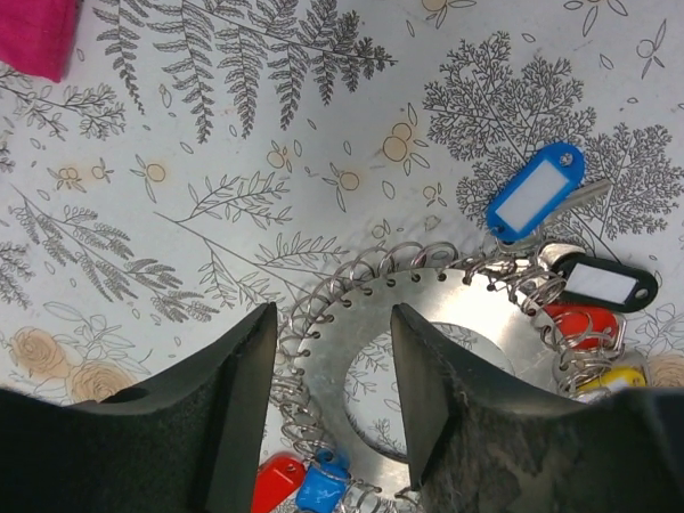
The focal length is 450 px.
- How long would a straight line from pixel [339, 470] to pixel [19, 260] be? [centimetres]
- 20 cm
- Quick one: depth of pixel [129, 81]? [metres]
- 0.19 m
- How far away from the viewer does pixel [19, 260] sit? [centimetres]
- 22 cm
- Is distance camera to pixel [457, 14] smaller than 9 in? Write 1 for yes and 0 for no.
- 1
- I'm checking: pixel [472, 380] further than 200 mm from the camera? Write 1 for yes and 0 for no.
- 0
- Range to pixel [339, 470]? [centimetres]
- 24 cm
